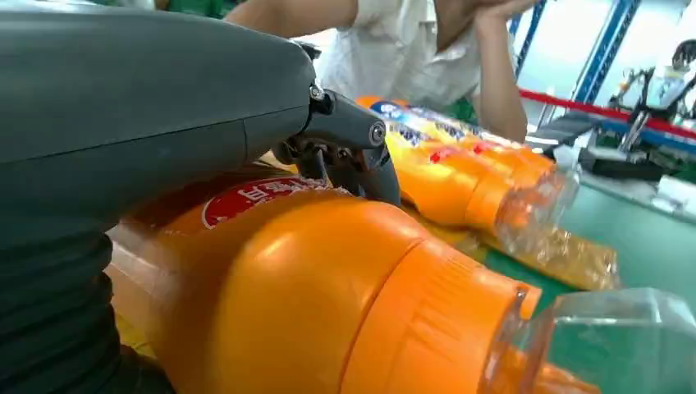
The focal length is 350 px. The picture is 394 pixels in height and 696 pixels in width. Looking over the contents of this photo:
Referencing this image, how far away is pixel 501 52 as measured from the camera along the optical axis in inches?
20.73

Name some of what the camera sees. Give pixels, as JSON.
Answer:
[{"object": "bottle", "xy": [328, 295]}]
